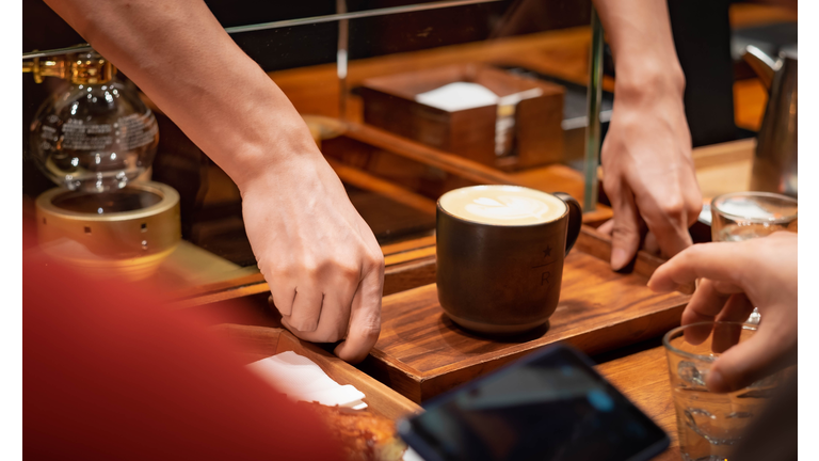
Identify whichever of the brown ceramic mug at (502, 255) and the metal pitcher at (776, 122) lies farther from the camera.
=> The metal pitcher.
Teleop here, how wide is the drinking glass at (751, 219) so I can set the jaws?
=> About 6.2 cm across.
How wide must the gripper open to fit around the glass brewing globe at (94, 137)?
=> That'd be about 9.5 cm.
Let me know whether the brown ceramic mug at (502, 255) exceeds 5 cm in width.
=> yes
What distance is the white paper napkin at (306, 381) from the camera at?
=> Roughly 73.3 cm.
